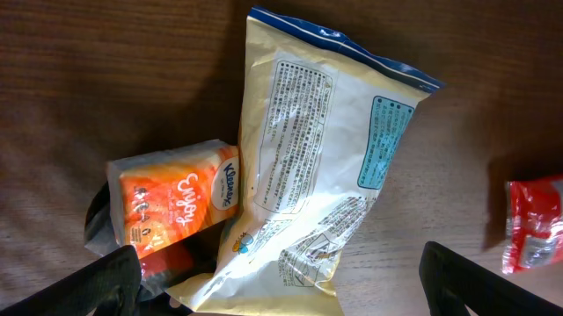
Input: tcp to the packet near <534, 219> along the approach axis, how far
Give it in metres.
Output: approximately 0.14 m
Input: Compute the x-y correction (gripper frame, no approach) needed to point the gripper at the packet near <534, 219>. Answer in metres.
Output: 0.23 m to the right, 0.09 m down
